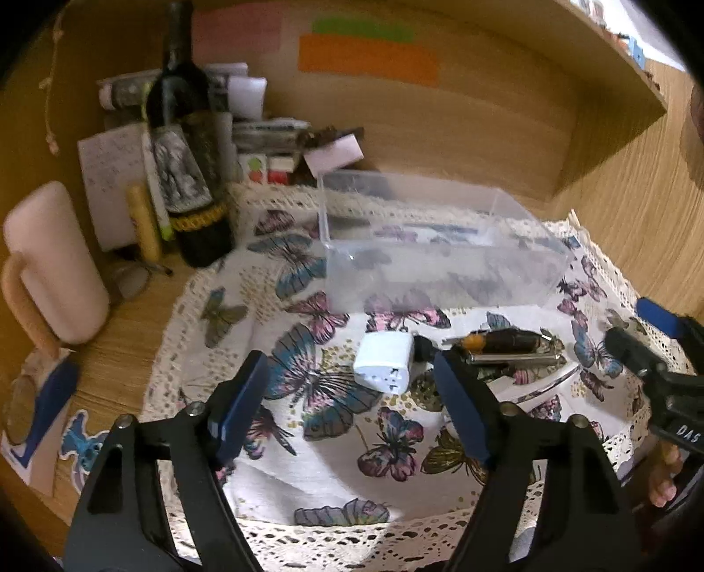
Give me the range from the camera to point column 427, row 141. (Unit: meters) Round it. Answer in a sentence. Looking through the camera, point column 427, row 141 is about 0.38 m away.
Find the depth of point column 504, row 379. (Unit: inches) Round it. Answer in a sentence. Point column 504, row 379 has a depth from the camera of 7 in.
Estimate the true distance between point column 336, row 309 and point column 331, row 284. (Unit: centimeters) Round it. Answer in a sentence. Measured in 3D, the distance from point column 336, row 309 to point column 331, row 284 is 3 cm.
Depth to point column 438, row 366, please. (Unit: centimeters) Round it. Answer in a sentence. In camera coordinates, point column 438, row 366 has a depth of 11 cm.
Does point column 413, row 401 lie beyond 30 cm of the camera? No
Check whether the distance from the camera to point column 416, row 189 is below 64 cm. Yes
